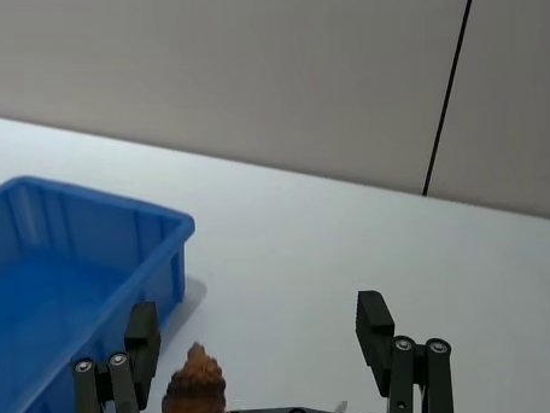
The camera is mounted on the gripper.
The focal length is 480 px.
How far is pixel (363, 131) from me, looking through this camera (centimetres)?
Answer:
The camera is 54.3 centimetres from pixel (363, 131).
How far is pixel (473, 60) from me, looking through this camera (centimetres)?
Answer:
The camera is 47.2 centimetres from pixel (473, 60).
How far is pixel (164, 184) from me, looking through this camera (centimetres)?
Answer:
The camera is 54.4 centimetres from pixel (164, 184).
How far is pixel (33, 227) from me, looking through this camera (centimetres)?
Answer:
The camera is 41.3 centimetres from pixel (33, 227).
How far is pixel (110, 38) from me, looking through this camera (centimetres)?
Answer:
The camera is 57.4 centimetres from pixel (110, 38).
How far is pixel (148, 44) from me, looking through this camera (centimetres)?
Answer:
The camera is 56.5 centimetres from pixel (148, 44).
